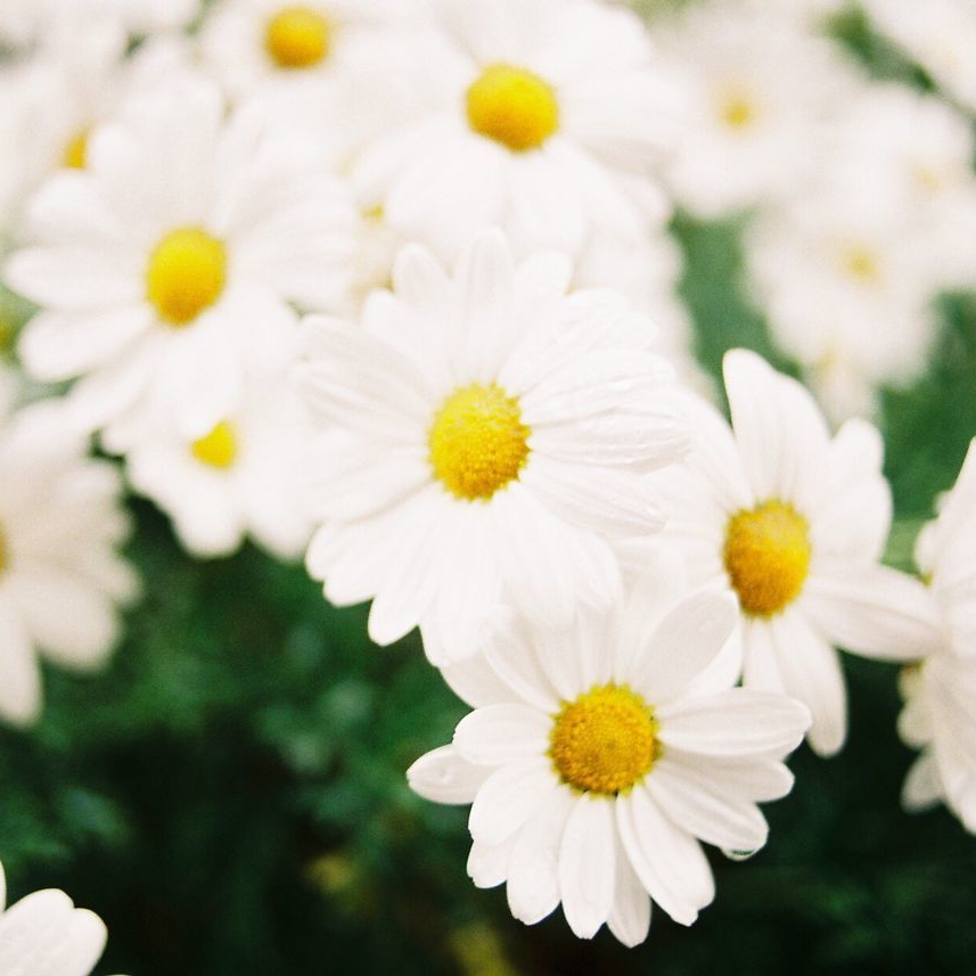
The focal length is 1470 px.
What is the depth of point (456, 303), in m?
0.196
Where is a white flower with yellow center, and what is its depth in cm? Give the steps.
Position in the image: (482, 444)
Edge pixels: (385, 642), (569, 261)
Apparent size = √((569 - 385)² + (642 - 261)²) = 423 px
Real size ≈ 5.5 cm
Depth = focal length × real size / apparent size = 1470 × 5.5 / 423 = 19.1 cm
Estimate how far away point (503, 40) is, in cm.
24.1
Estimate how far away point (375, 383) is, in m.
0.196
